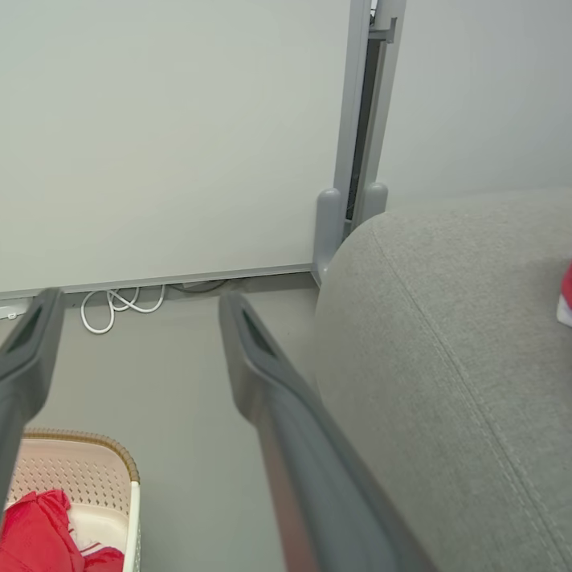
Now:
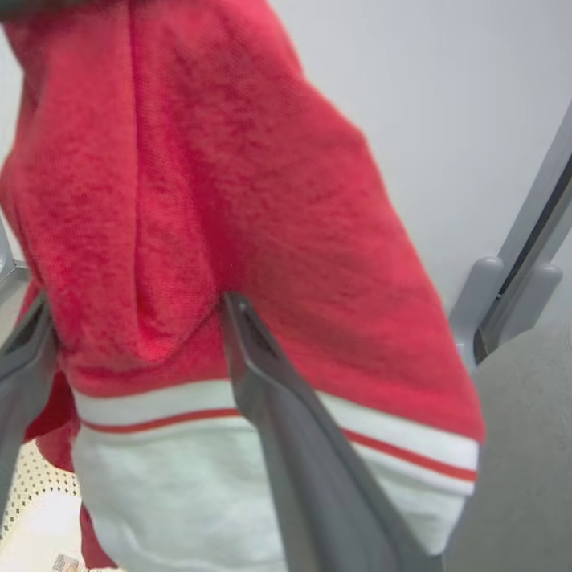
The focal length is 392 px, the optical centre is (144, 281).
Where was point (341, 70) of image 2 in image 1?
[161, 56]
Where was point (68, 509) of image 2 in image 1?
hidden
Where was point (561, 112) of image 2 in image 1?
[343, 55]
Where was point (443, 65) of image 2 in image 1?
[240, 36]
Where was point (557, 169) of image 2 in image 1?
[355, 103]
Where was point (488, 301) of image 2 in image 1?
[340, 227]
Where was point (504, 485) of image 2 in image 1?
[349, 356]
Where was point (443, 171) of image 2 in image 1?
[269, 125]
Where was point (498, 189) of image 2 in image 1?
[316, 131]
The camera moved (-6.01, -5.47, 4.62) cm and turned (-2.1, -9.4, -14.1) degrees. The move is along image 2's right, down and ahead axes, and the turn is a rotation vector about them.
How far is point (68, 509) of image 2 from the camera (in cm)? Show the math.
In image 1: hidden, so can't triangulate
Estimated depth ≈ 54.3 cm
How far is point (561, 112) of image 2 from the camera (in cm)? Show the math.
In image 1: (343, 55)
Lens distortion: too large to triangulate
Estimated depth ≈ 46.1 cm
